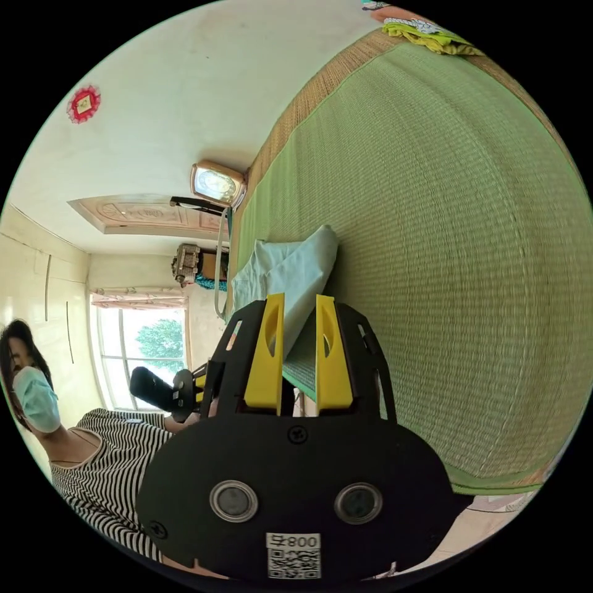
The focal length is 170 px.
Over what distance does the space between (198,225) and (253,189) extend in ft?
5.216

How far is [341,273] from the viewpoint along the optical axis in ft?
0.801

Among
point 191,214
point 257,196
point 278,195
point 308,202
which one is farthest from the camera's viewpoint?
point 191,214

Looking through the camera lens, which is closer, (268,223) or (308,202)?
(308,202)

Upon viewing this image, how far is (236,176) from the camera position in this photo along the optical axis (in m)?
0.831

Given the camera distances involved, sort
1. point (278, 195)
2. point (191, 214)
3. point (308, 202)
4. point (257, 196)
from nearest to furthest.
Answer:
1. point (308, 202)
2. point (278, 195)
3. point (257, 196)
4. point (191, 214)

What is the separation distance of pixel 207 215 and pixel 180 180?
2.661ft

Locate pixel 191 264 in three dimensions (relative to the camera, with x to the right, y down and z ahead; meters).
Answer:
(-1.562, -0.533, 2.186)

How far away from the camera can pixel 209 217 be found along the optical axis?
1.642 metres

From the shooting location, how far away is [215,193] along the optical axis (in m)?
0.995

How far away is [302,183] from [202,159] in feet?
2.740

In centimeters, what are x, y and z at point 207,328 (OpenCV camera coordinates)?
(-177.4, 51.9, 305.8)

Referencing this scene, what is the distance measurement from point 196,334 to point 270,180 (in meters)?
3.244

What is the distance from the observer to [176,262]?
2.234 m

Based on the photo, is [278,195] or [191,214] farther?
[191,214]

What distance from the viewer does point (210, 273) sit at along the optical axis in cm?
244.3

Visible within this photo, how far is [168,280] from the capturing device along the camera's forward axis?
8.661 feet

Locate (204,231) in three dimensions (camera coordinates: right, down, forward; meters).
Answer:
(-1.284, -0.935, 2.023)

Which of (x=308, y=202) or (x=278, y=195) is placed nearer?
(x=308, y=202)

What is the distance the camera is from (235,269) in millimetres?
1017

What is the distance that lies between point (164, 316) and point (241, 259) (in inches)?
117.97

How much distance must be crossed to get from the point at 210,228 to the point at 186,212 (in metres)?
0.506

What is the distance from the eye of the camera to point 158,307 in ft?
8.303
